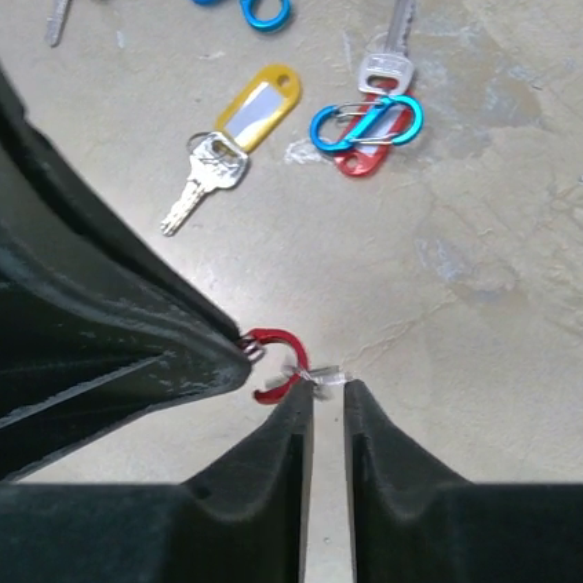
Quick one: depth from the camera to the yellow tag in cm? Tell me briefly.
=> Looks like 25.3 cm.
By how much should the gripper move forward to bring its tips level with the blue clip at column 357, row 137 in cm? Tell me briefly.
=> Roughly 13.9 cm.
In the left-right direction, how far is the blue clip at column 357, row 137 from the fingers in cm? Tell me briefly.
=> About 1.3 cm to the right.
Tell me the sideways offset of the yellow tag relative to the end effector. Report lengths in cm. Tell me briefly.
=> Maybe 2.7 cm to the left.
